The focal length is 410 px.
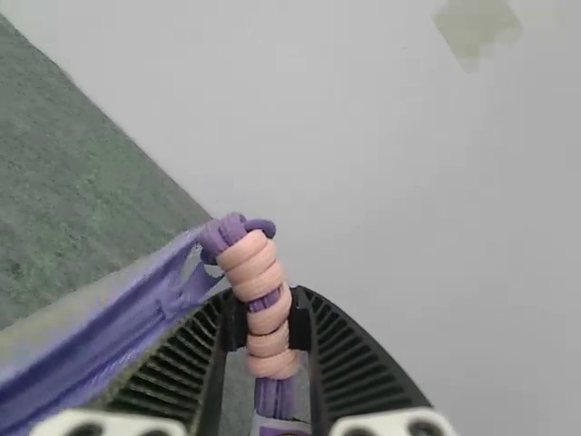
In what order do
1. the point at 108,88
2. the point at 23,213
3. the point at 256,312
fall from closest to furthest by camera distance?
the point at 256,312 → the point at 23,213 → the point at 108,88

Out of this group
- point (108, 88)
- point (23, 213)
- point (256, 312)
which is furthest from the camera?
point (108, 88)

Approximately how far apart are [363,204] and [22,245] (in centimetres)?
36.6

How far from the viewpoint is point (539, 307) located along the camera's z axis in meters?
0.519

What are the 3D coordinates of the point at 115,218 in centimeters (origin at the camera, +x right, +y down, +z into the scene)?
(-18.0, 0.5, 43.9)

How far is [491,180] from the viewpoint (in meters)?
0.482

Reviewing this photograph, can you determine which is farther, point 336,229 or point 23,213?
point 336,229

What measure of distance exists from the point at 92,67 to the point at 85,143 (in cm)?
9.4

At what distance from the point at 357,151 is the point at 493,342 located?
12.44 inches

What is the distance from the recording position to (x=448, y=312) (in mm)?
547

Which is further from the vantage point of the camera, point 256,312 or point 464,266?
point 464,266

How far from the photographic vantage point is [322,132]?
0.489 m

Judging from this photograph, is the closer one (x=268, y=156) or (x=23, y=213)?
(x=23, y=213)

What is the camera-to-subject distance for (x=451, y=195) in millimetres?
497

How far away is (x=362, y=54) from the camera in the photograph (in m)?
0.449

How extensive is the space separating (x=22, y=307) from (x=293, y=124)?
1.067ft

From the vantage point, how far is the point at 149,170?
0.520m

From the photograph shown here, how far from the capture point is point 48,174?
0.421 m

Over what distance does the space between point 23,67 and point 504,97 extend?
1.789 ft

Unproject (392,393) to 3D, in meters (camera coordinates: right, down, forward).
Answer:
(0.022, 0.037, 0.085)

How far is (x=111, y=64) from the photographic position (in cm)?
48.8

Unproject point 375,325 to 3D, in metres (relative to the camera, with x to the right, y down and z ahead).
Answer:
(0.124, 0.155, 0.569)

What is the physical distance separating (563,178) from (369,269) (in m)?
0.245
